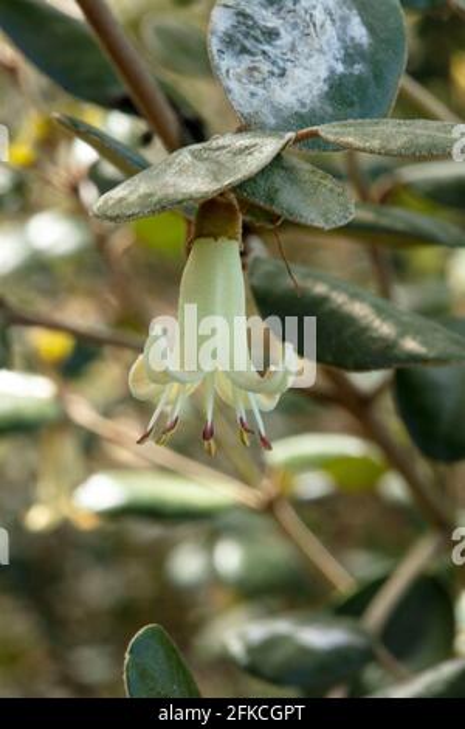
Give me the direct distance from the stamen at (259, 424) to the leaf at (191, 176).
approximately 2 inches
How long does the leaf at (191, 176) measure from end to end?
approximately 1 inch
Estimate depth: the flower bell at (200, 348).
approximately 11 inches
